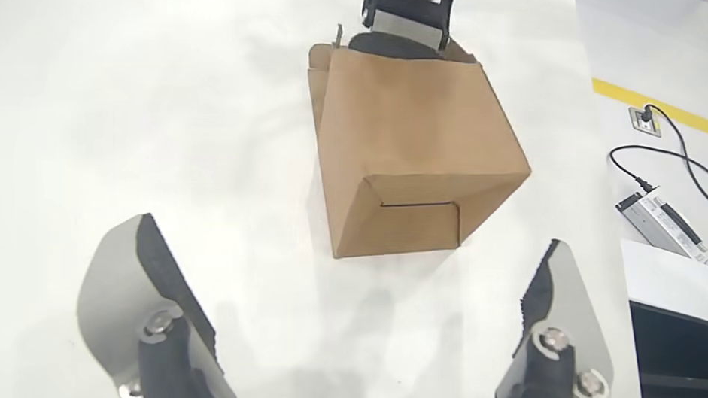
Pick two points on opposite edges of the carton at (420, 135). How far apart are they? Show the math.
Actual size ≈ 10.6 cm
Opposite edges: (414, 60), (430, 250)
Size in pixels = √((430 − 414)² + (250 − 60)²) = 191 px
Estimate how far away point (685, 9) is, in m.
1.971
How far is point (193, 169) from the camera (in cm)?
21.8
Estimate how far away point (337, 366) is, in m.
0.178
